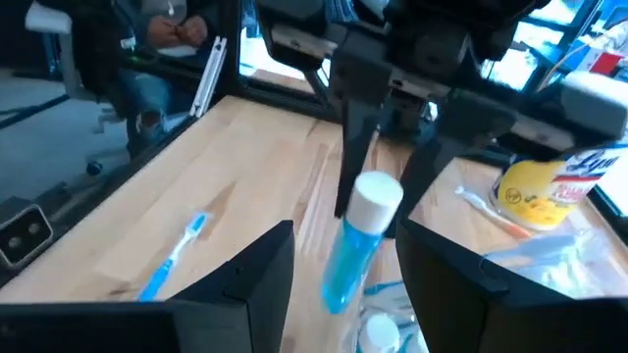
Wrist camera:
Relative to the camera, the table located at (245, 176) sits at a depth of 447 mm.
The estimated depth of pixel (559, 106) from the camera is 146 mm.
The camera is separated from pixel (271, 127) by 563 mm.
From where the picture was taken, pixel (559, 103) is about 145 mm away.
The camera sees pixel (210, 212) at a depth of 383 mm.
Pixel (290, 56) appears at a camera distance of 190 mm.
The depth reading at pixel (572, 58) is 1856 mm.
